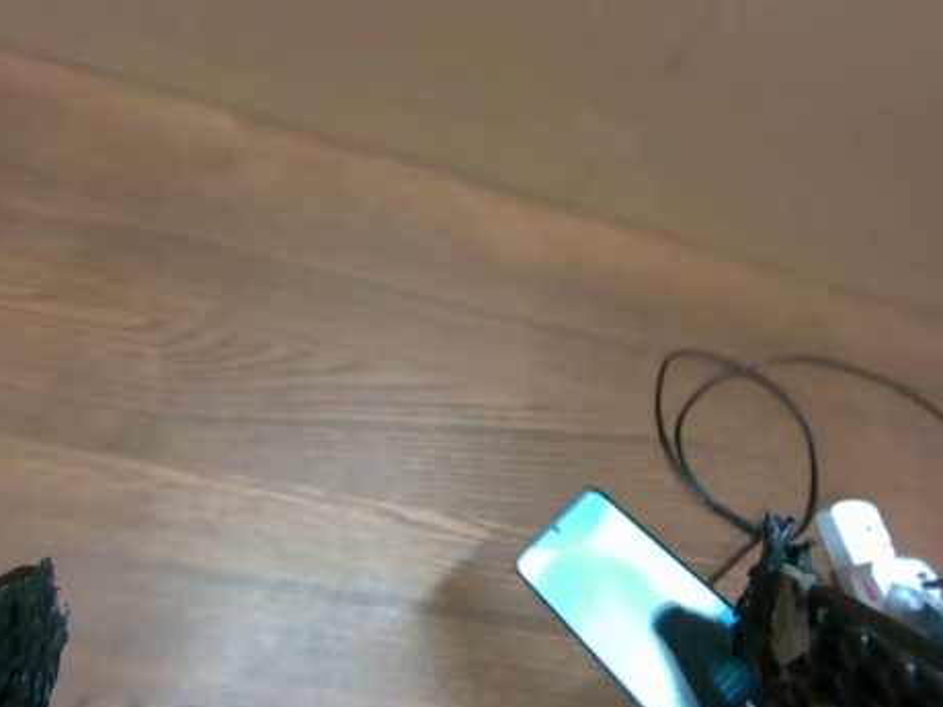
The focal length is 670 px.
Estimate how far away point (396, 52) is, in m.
0.608
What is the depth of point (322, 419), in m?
0.562
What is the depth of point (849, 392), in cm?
76.4
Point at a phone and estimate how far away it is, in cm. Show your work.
Position in the image: (634, 603)
Endpoints: (609, 670), (704, 582)
Size in the image = sqrt((704 - 609)^2 + (670 - 582)^2) = 129 px
Physical size ≈ 7.3 cm
Depth = focal length * physical size / size in the image = 670 * 7.3 / 129 = 37.9 cm
